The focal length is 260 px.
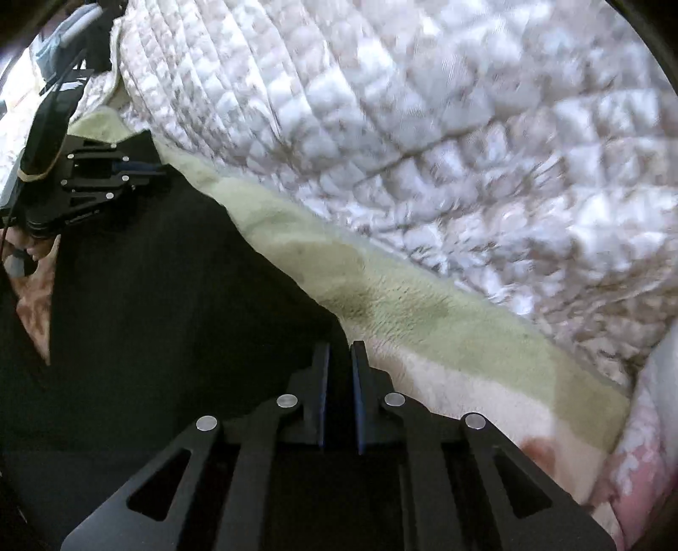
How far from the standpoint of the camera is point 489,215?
15.3 cm

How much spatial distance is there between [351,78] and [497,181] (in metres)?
0.116

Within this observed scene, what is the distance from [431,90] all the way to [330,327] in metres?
0.143

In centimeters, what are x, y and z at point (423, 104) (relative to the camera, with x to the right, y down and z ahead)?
(5.0, -10.4, 11.9)

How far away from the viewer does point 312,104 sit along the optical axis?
0.156 meters

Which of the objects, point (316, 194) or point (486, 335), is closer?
point (486, 335)

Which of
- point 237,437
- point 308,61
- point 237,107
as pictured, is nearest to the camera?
point 237,437

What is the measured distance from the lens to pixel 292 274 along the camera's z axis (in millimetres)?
165

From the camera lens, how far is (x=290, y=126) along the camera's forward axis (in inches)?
6.97

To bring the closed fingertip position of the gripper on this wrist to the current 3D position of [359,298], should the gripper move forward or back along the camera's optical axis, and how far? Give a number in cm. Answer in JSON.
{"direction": "forward", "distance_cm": 3.1}

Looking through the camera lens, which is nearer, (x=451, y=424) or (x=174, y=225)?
(x=451, y=424)

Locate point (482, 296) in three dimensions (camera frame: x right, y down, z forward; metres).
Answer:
(0.104, 0.009, 0.166)

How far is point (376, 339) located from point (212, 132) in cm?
26.9

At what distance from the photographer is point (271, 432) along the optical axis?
2.43 inches

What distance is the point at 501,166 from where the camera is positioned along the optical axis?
0.128 meters

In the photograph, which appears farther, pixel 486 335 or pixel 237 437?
pixel 486 335

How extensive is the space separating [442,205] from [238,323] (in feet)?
0.502

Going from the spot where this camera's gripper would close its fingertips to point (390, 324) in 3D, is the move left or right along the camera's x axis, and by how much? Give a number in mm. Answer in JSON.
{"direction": "right", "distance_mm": 30}

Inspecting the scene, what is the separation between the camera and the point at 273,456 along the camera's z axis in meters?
0.053

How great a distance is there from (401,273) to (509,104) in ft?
0.434

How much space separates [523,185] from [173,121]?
405 millimetres

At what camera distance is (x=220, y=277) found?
0.134m

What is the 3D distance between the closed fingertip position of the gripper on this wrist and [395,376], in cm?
3.5

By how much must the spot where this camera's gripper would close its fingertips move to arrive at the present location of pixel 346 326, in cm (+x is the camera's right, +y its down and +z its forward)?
(0.4, -1.2, 2.1)

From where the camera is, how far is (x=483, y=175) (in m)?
0.139

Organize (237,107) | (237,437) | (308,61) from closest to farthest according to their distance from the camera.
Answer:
(237,437) < (308,61) < (237,107)

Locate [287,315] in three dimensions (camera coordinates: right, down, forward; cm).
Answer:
(-2.5, 1.6, 12.6)
